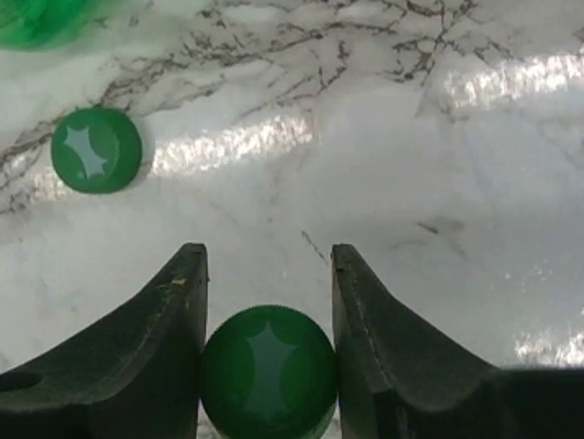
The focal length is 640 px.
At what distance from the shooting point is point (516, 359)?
0.657ft

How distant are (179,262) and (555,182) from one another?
0.119 m

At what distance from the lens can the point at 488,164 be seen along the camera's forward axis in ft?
0.640

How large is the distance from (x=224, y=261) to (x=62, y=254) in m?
0.063

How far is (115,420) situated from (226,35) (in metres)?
0.159

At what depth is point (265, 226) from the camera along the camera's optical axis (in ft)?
0.706

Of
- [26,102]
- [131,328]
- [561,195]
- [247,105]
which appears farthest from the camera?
[26,102]

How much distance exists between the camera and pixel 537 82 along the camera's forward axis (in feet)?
0.619

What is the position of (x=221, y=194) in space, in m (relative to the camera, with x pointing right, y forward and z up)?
(-0.024, 0.218, 0.009)

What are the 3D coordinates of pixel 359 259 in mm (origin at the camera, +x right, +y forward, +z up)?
(14, 132, -8)

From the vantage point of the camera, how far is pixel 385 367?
0.267 ft

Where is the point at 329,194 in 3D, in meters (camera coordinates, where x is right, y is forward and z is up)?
(0.012, 0.209, 0.008)

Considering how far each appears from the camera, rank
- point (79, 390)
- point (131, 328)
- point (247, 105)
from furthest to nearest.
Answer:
point (247, 105) > point (131, 328) > point (79, 390)

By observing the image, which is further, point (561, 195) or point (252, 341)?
point (561, 195)

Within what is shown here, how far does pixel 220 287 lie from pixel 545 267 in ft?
0.345

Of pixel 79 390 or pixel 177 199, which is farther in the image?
pixel 177 199

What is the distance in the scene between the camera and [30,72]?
231mm

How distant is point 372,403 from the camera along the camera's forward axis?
7.6cm

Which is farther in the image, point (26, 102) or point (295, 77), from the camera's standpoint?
point (26, 102)

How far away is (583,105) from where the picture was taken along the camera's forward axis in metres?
0.186

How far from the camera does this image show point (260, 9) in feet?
0.678

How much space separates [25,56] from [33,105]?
0.018 metres
